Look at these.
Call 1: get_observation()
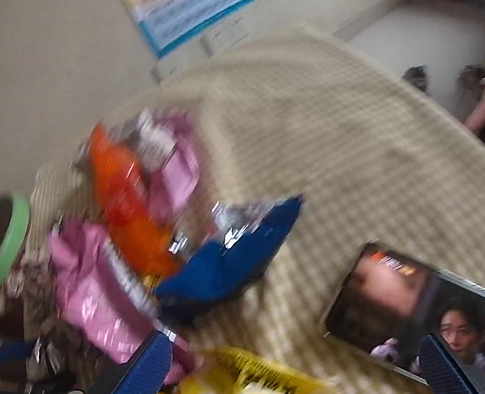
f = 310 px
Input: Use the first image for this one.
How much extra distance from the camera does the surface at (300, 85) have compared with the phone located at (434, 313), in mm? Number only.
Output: 197
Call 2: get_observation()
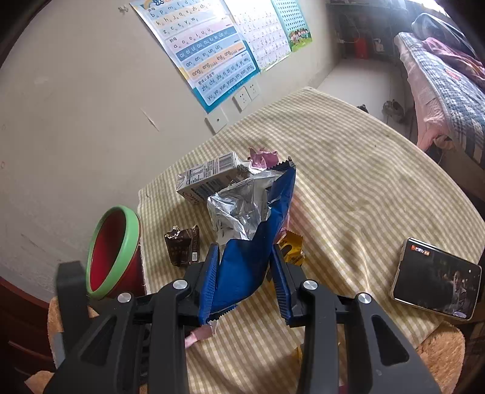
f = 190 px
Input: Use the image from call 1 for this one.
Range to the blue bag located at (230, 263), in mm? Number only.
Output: 190
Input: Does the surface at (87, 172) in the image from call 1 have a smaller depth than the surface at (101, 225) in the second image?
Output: Yes.
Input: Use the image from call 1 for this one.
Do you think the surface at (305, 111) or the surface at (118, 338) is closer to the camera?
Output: surface at (118, 338)
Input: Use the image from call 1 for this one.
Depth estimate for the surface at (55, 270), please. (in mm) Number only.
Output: 163
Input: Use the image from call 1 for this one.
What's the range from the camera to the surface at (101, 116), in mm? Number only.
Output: 681
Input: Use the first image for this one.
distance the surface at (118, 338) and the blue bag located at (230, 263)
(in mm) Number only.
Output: 88
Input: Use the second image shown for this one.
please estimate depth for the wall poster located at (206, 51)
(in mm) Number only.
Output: 532
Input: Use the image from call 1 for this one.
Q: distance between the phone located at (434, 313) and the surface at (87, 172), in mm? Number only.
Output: 381
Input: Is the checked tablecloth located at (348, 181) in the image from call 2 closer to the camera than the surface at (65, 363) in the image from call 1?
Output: No.
